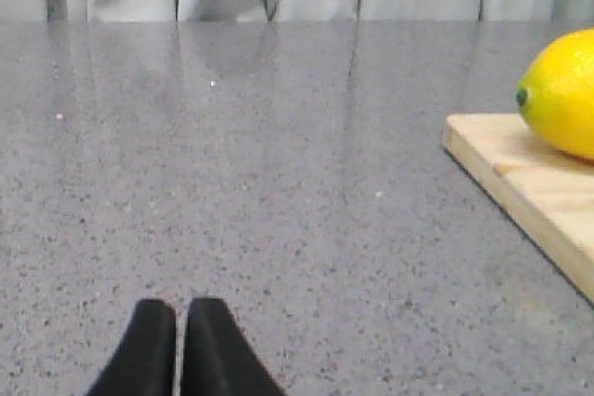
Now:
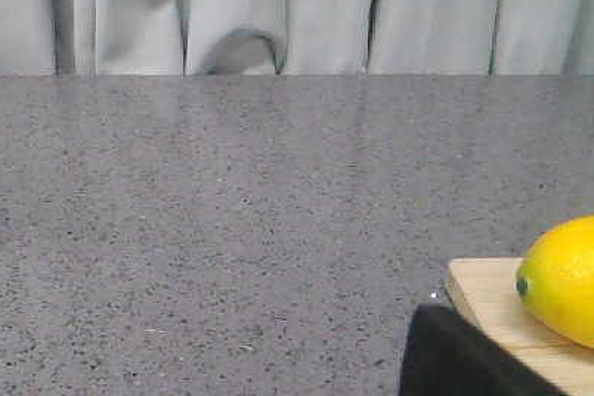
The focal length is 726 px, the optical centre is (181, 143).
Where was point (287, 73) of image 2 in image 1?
[278, 19]
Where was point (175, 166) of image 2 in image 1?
[167, 75]
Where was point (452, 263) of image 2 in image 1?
[451, 118]
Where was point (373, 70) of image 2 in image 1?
[363, 16]
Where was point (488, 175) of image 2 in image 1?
[482, 79]
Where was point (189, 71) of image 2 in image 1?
[181, 17]
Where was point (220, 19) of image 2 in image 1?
out of view
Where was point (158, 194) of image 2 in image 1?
[150, 92]
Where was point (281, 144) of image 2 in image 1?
[274, 61]
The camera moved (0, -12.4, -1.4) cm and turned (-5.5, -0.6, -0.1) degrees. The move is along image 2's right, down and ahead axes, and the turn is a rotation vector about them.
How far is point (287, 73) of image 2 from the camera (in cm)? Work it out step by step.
Same point in image 1: (278, 19)
Lens distortion: small
Corrected for the turn = (278, 19) rotated by (5.5, 0.6, 0.1) degrees = (288, -54)
Parallax in y = -54 − 73 = -127 px
Pixels from centre = -54 − 143 = -197 px
Depth = (focal length × move down − pixels from centre × move ahead) / parallax = (726 × (-12.4) − (-197) × (-1.4)) / (-127) = (-9002.4 − 275.8) / (-127) = -9278.2 / (-127) = 73.1 cm
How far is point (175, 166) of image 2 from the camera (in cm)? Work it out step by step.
Same point in image 1: (167, 75)
Lens distortion: small
Corrected for the turn = (167, 75) rotated by (5.5, 0.6, 0.1) degrees = (175, 4)
Parallax in y = 4 − 166 = -162 px
Pixels from centre = 4 − 143 = -139 px
Depth = (focal length × move down − pixels from centre × move ahead) / parallax = (726 × (-12.4) − (-139) × (-1.4)) / (-162) = (-9002.4 − 194.6) / (-162) = -9197 / (-162) = 56.8 cm
